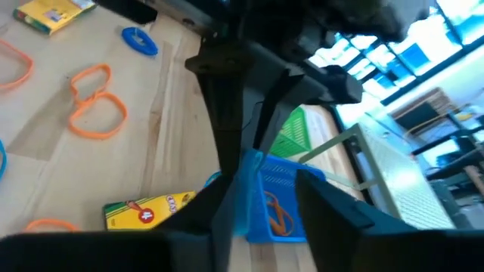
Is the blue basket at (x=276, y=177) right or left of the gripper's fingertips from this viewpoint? right
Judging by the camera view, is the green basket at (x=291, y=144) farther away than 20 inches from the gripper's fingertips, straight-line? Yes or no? No.
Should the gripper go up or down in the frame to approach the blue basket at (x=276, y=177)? down
